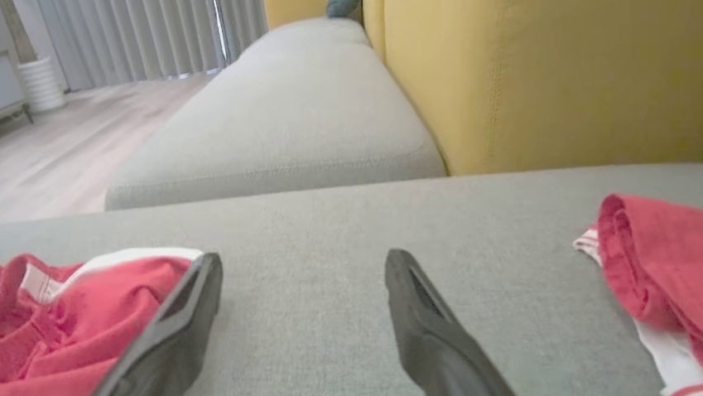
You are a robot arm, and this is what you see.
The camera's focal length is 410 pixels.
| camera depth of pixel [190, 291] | 9.2 cm |
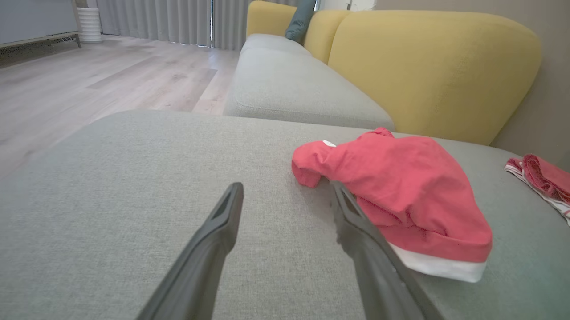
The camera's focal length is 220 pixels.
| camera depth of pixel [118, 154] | 29.2 cm |
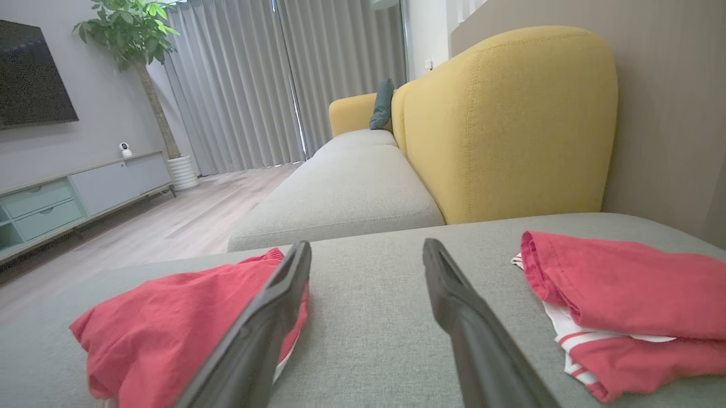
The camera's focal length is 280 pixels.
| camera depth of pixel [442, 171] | 68.7 cm |
